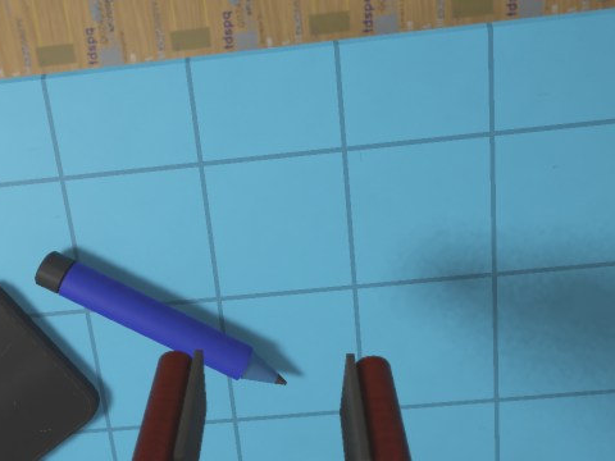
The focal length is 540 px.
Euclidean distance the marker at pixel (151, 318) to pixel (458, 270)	12.2 cm
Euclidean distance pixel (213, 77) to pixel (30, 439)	17.0 cm
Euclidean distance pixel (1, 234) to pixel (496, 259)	19.9 cm
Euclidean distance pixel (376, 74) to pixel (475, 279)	9.0 cm
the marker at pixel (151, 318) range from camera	20.7 cm
